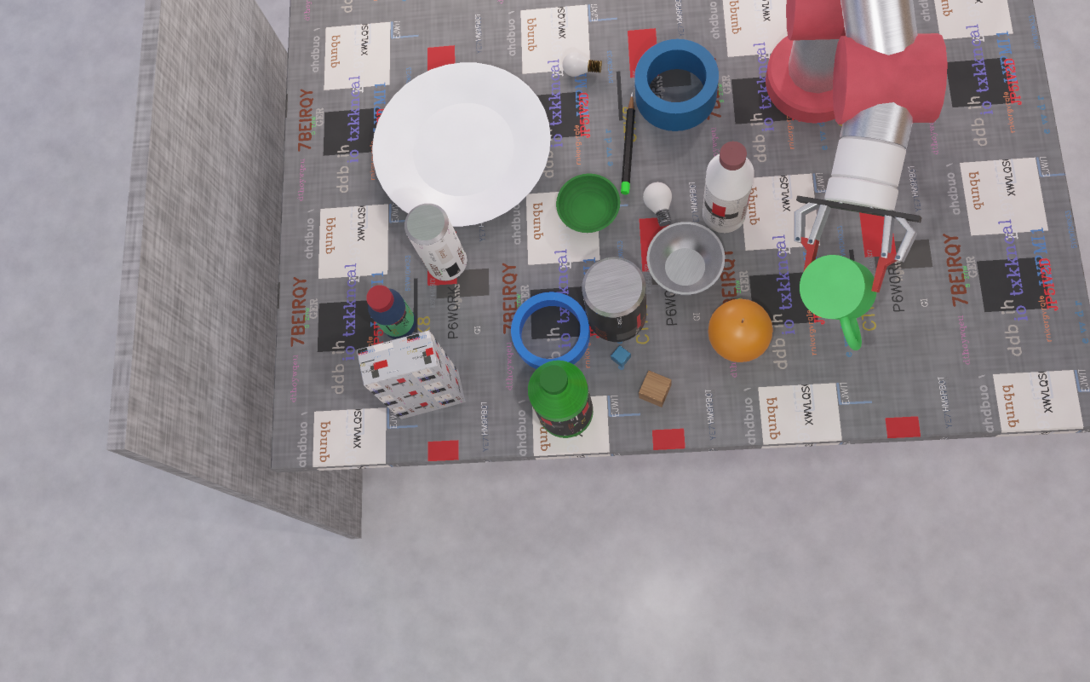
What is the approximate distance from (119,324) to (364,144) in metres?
0.43

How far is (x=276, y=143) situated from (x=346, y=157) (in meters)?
0.28

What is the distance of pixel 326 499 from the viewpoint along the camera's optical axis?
71.34 inches

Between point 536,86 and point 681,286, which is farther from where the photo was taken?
point 536,86

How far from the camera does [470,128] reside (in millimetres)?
1420

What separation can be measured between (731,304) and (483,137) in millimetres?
411

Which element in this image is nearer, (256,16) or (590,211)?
(590,211)

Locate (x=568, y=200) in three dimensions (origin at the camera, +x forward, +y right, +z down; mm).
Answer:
(1373, 30, -181)

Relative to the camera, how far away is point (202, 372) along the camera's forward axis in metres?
1.33

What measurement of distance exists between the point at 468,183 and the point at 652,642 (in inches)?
37.54

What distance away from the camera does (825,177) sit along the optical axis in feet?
4.44

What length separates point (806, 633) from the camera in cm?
188.7

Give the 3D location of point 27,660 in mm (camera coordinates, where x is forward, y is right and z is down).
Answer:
(2015, -983, 606)

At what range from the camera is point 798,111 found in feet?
4.44

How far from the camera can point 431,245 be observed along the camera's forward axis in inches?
48.97

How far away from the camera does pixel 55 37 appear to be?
94.72 inches

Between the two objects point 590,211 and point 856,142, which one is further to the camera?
point 590,211

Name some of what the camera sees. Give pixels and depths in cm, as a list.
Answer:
- block (621, 356): 129.6 cm
- mug (839, 292): 113.7 cm
